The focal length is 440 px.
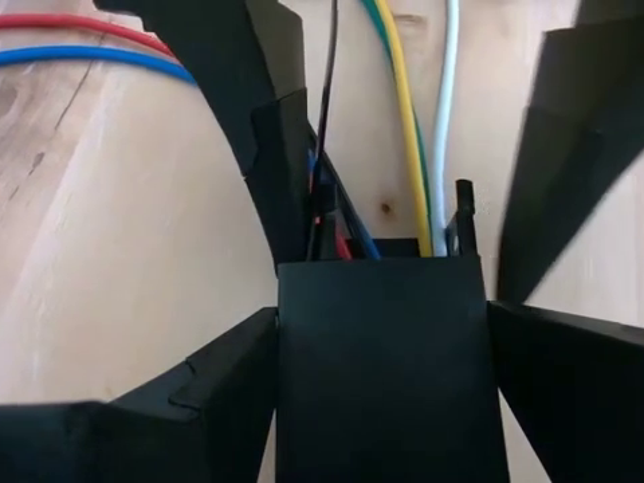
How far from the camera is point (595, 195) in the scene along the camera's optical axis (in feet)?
0.30

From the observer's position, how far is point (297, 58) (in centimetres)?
11.2

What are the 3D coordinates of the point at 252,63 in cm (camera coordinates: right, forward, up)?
(-1.3, 8.4, 3.4)

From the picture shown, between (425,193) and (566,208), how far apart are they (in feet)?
0.24

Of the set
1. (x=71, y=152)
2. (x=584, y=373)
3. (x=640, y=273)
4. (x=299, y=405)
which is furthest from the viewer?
(x=71, y=152)

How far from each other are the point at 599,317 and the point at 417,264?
0.09 metres

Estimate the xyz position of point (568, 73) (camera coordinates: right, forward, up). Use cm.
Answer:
(5.5, 9.5, 3.8)

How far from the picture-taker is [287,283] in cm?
10.3

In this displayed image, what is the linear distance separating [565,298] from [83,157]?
0.19 metres

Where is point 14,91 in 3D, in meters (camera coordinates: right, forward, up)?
(-0.132, 0.194, 0.064)

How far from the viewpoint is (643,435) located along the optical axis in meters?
0.06

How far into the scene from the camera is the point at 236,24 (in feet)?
0.25

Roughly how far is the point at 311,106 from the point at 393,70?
0.04 metres

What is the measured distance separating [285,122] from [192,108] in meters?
0.10

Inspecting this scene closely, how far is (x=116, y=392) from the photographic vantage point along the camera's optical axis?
0.15 m

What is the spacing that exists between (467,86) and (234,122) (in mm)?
127

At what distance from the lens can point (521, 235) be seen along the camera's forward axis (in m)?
0.10

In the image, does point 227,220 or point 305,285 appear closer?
point 305,285

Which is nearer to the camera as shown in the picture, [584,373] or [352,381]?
[584,373]

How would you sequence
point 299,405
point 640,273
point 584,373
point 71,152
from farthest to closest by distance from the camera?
point 71,152
point 640,273
point 299,405
point 584,373

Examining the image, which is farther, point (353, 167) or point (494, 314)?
point (353, 167)

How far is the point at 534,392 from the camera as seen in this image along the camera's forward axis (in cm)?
8.4

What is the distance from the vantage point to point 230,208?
16.9cm
